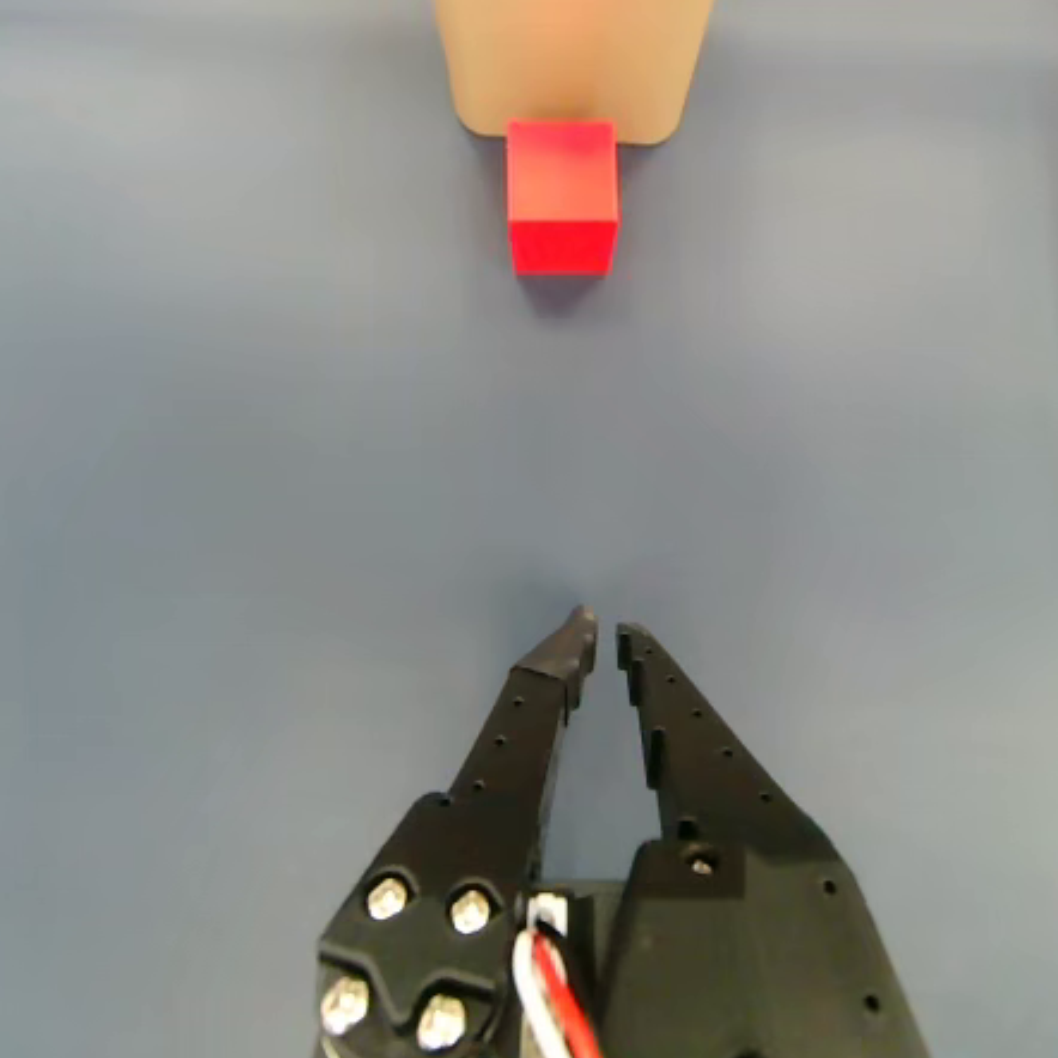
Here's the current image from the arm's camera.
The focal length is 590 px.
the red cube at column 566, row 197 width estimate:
3.0 centimeters
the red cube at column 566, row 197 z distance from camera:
16.2 centimeters
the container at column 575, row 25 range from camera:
15.6 centimeters
